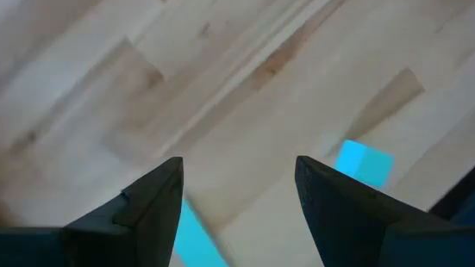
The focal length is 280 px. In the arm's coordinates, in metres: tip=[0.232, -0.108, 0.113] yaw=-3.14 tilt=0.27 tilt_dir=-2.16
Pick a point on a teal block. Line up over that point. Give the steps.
Teal block: at (364, 163)
Spot straight below the gripper: (205, 126)
Offset right in the image ~ 0.127 m
Offset up in the image ~ -0.029 m
Image right, in the arm's axes = (cos(yaw), sin(yaw)) = (cos(-3.14), sin(-3.14)) = (-1.000, -0.002)
Image up, in the arm's axes = (-sin(yaw), cos(yaw)) = (0.002, -1.000)
Move = offset right * image right + offset up * image up = 0.127 * (-1.000, -0.002) + (-0.029) * (0.002, -1.000) = (-0.127, 0.029) m
Goal = tip + move = (0.232, -0.108) + (-0.127, 0.029) = (0.105, -0.079) m
Distance to move = sqrt((-0.127)**2 + 0.029**2) = 0.130 m
Lined up to begin with (within 0.02 m)? 0.130 >= 0.02, so no
